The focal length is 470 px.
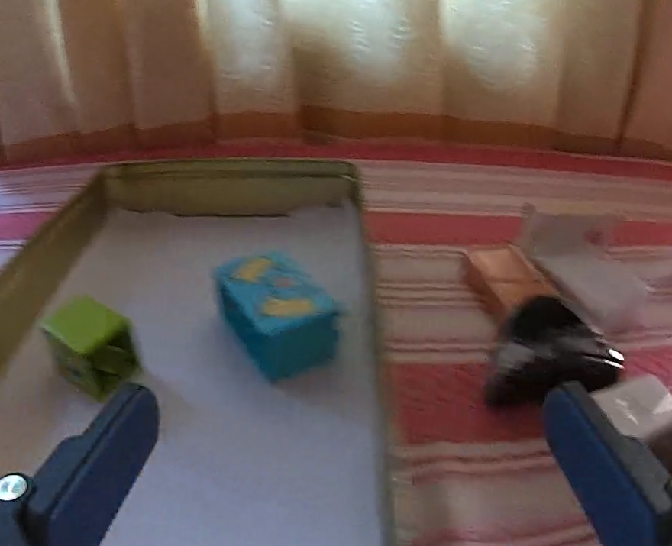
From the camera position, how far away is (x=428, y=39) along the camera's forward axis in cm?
44.3

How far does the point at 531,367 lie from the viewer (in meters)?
0.199

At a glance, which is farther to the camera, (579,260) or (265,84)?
(265,84)

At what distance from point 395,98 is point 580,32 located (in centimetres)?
25.3

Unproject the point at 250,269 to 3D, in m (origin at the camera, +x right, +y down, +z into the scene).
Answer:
(-0.044, -0.002, 0.241)

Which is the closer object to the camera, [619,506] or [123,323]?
[619,506]

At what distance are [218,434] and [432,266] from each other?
0.610ft

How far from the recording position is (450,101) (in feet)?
1.657

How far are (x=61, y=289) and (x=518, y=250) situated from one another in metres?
0.306

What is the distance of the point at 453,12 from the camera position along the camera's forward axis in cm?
44.8

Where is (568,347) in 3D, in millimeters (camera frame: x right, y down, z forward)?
(112, 37, 205)

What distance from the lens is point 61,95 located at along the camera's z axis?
0.437 m

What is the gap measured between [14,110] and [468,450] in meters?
0.581

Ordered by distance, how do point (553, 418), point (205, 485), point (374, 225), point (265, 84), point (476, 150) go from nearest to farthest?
point (553, 418), point (205, 485), point (374, 225), point (265, 84), point (476, 150)

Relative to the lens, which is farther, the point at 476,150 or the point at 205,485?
the point at 476,150

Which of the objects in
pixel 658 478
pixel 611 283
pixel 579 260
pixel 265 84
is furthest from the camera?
pixel 265 84

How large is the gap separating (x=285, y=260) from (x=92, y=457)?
0.177 m

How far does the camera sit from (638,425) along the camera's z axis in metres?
0.169

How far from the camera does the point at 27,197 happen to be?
39.8 centimetres

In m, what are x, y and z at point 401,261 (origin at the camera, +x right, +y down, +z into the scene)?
(0.045, -0.008, 0.319)

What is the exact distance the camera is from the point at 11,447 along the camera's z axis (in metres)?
0.165

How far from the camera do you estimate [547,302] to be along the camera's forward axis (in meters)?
0.214

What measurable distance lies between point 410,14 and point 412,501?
438 mm
